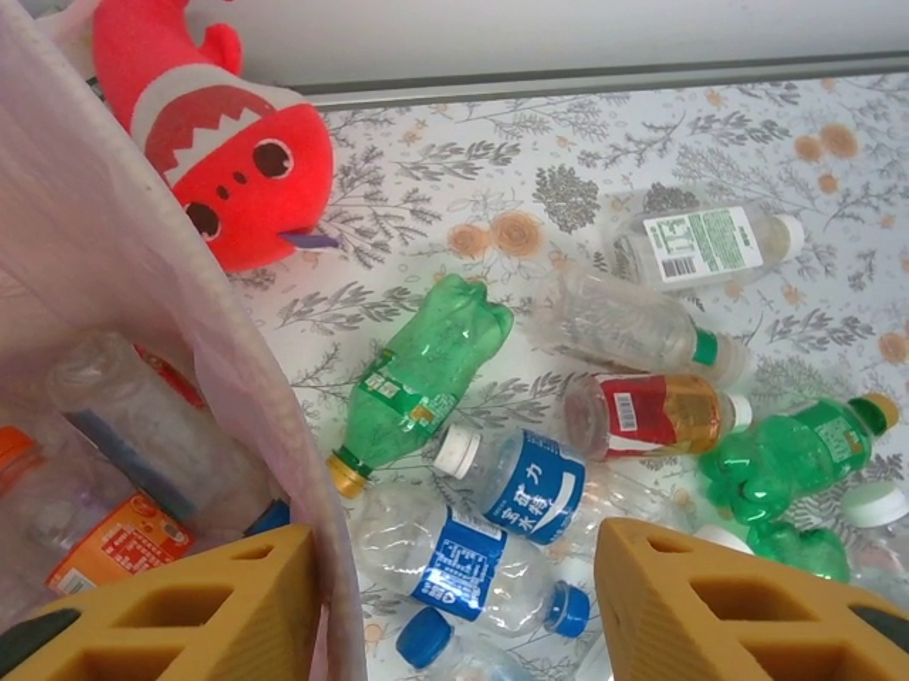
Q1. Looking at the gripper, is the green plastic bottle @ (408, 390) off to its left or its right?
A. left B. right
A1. A

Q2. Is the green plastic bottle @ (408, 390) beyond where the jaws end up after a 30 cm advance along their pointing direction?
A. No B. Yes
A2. A

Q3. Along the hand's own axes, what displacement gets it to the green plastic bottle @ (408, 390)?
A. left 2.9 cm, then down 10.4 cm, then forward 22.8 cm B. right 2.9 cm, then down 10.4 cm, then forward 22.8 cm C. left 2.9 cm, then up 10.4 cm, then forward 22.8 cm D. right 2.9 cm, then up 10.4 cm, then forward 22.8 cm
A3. A

